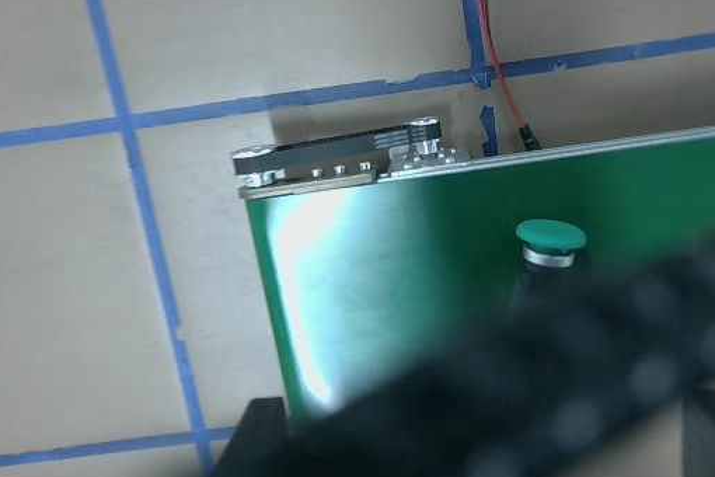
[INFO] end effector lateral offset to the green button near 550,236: 0.057 m right
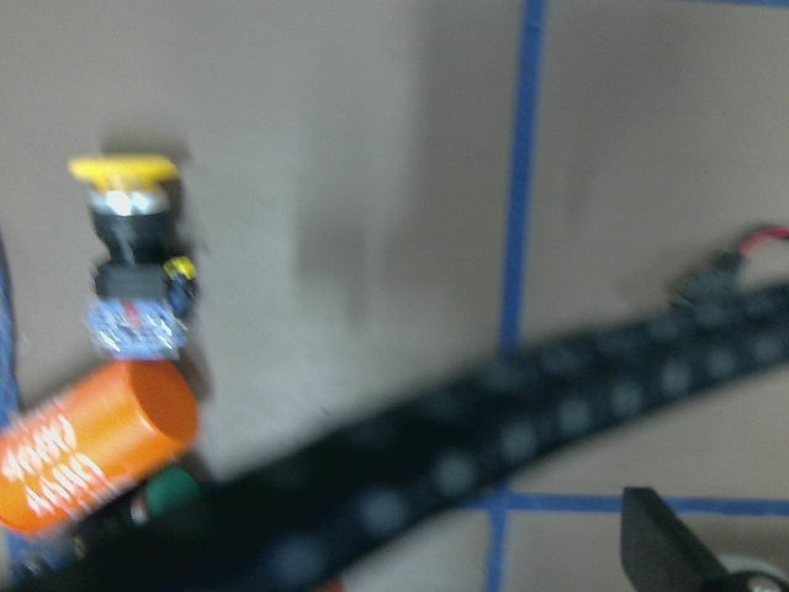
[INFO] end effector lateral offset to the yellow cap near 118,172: 0.119 m left
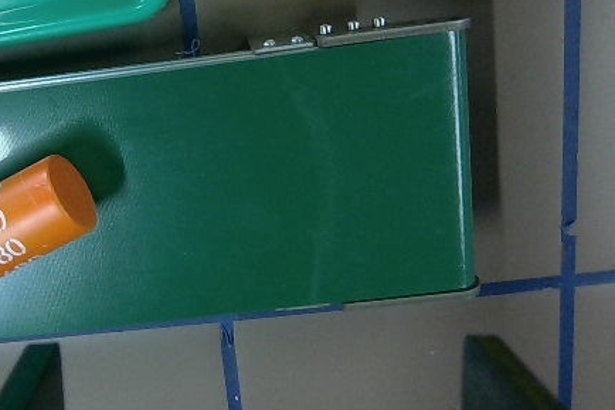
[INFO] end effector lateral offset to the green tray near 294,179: 0.034 m right
